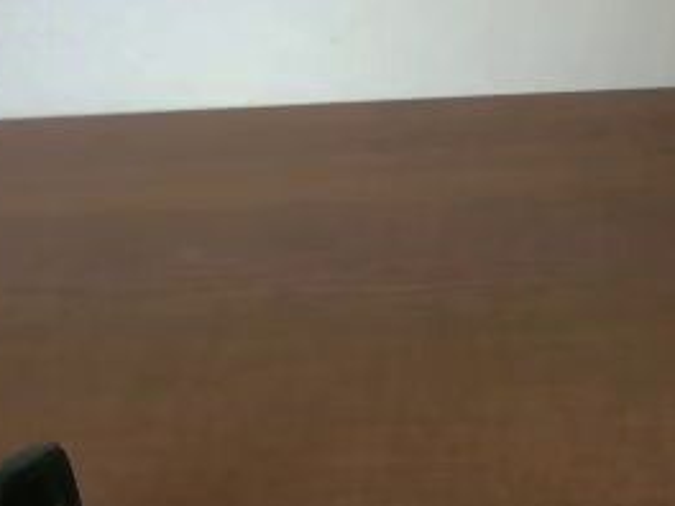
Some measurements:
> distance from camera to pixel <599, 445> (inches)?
Approximately 12.6 inches.
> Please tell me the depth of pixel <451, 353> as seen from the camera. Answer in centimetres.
Approximately 38.0 centimetres.
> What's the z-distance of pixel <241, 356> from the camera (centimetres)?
Approximately 40.1 centimetres.
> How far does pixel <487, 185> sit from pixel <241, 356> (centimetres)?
Approximately 19.3 centimetres.
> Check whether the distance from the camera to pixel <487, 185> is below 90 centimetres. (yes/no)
Yes.
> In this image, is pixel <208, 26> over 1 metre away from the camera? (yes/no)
No.
